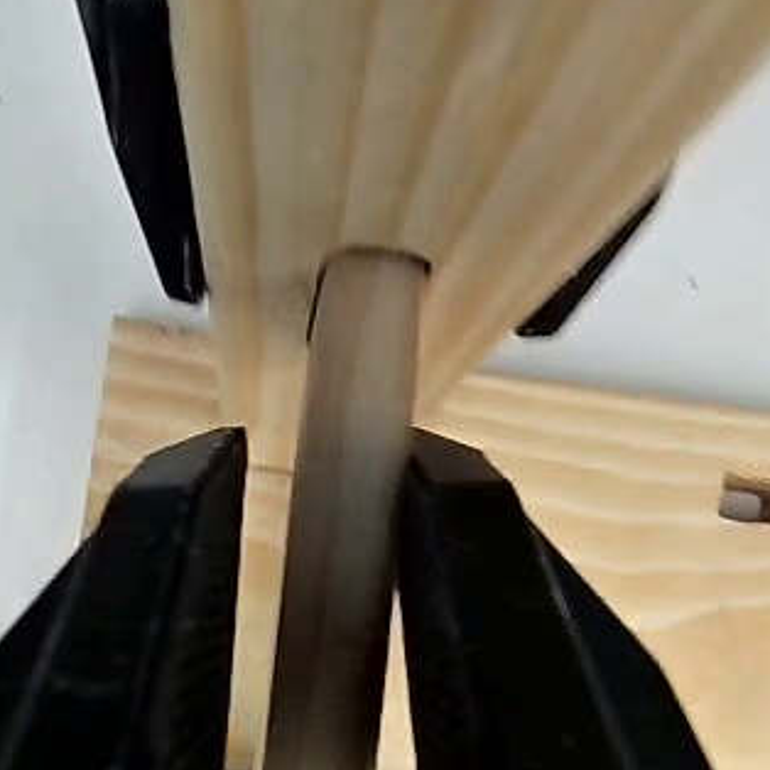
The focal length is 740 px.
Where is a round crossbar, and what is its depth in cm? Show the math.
Pixel: (324, 648)
Opposite edges: (280, 615), (385, 627)
Apparent span = √((385 - 280)² + (627 - 615)²) = 106 px
True span ≈ 1.2 cm
Distance = focal length × true span / apparent span = 740 × 1.2 / 106 = 8.4 cm
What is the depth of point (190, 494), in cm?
7.9
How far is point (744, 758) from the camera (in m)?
0.19
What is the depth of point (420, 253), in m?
0.09
